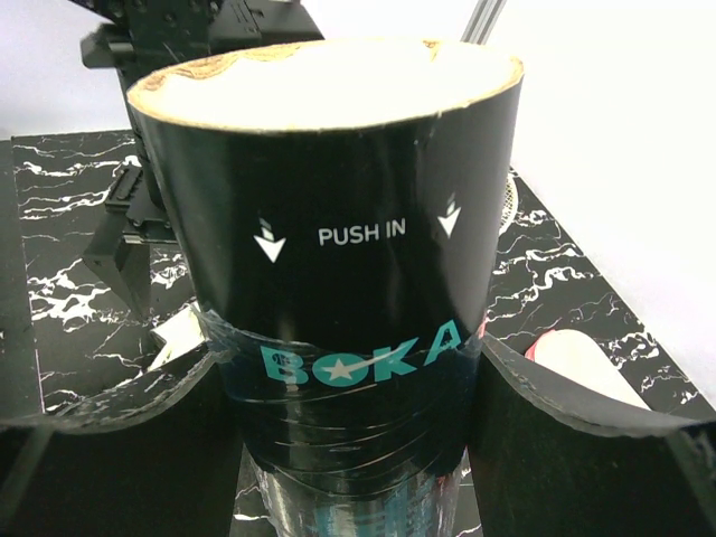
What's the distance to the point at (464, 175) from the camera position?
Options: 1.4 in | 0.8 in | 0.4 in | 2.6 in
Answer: 2.6 in
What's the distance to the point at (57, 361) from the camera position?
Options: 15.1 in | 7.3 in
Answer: 15.1 in
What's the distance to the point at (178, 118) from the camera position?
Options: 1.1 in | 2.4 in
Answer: 2.4 in
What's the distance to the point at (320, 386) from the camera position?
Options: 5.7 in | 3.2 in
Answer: 3.2 in
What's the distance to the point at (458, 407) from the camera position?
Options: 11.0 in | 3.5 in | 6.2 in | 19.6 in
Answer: 3.5 in
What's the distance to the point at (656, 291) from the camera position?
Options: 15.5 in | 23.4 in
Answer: 23.4 in
